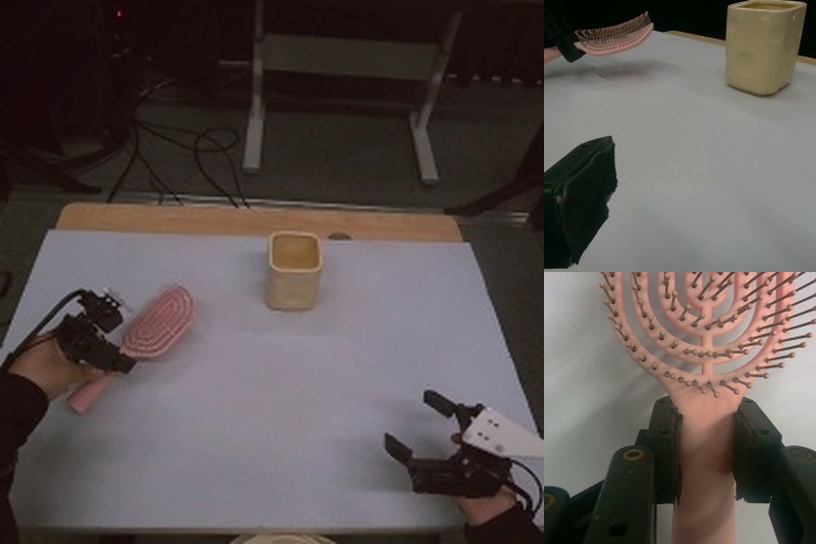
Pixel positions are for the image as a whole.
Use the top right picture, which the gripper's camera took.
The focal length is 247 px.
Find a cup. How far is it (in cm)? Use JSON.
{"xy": [763, 47], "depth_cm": 29.8}
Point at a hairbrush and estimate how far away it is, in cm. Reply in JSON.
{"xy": [607, 34], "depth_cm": 39.0}
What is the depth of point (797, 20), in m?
0.300
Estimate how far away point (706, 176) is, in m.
0.222
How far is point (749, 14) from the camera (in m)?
0.290
